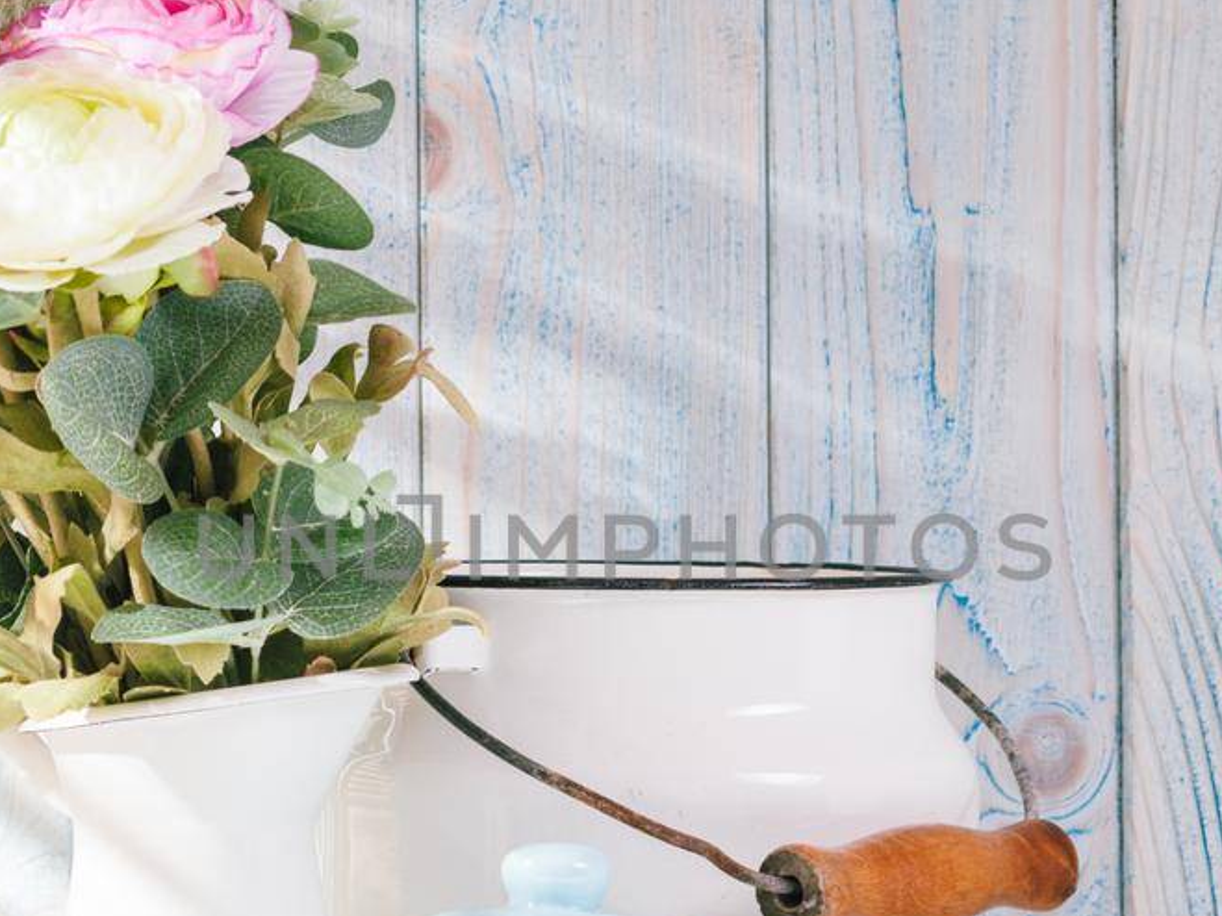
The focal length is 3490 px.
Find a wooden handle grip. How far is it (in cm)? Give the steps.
Location: (922, 876)
Edge pixels: (764, 894), (1078, 861)
Size in pixels = sqrt((1078 - 764)^2 + (894 - 861)^2) = 316 px
True size ≈ 6.8 cm
Depth = focal length * true size / size in pixels = 3490 * 6.8 / 316 = 75.1 cm
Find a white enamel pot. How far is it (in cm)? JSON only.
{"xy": [750, 785], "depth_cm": 76.2}
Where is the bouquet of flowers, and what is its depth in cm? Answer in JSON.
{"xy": [63, 251], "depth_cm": 68.6}
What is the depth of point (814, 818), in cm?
76.4
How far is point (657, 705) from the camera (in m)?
0.762
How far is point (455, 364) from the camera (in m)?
0.877
